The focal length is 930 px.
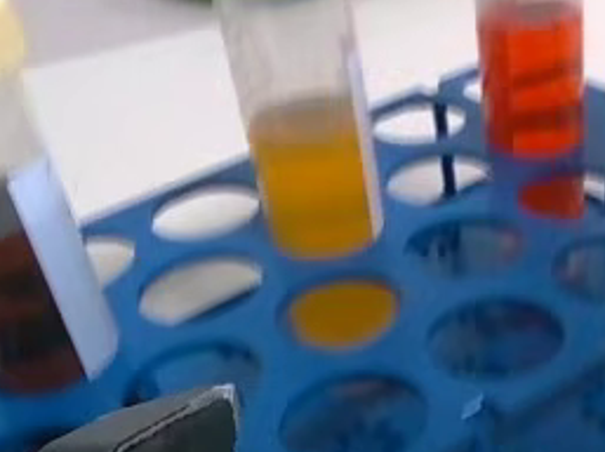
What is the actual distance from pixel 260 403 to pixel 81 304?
43 millimetres

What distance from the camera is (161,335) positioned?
0.209 metres

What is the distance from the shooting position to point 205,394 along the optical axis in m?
0.095

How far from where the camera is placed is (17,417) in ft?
0.632

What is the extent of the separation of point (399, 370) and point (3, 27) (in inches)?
3.62

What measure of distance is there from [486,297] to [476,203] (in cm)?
4.2

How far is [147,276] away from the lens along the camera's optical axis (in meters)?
0.231

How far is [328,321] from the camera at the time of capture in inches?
8.42

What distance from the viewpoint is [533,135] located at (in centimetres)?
25.0

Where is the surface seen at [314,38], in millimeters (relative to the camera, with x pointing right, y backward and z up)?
(3, -201, 38)

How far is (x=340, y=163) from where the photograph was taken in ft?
0.713

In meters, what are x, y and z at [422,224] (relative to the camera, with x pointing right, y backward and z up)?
(0.030, -0.230, 0.000)

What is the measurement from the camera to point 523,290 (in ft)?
0.649

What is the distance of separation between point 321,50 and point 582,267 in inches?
2.97

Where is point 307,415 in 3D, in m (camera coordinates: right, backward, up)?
(0.001, -0.184, -0.037)

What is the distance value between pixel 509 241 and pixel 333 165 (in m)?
0.046

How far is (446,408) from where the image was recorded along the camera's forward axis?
16.9 centimetres

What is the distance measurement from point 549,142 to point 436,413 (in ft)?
0.358
